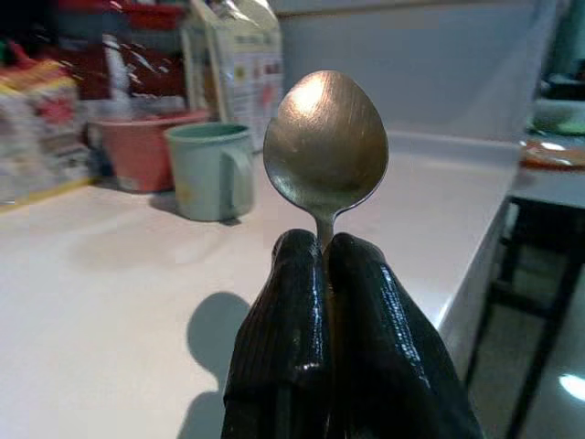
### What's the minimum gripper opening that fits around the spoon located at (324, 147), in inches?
~1.7 in

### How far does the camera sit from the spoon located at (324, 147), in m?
~0.125 m

